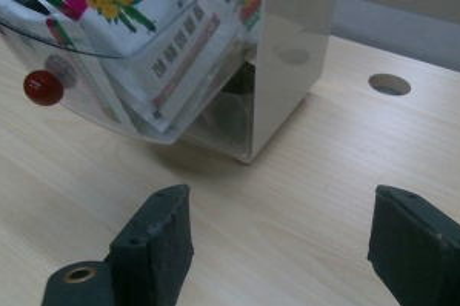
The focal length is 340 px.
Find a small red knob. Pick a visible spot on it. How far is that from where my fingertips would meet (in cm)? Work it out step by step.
Where the fingertips would meet: pixel (276, 203), depth ≈ 11.2 cm
Small red knob: pixel (43, 86), depth ≈ 16.1 cm
Forward = object depth - fingertip depth = 16.1 - 11.2 = 4.9 cm
Right of the fingertips ≈ -10.9 cm
Down from the fingertips ≈ -5.4 cm
Straight-line distance = √(forward² + right² + down²) = √(4.9² + (-10.9)² + (-5.4)²) = 13.1 cm
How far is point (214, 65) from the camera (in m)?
0.182
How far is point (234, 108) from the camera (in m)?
0.239
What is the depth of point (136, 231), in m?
0.074
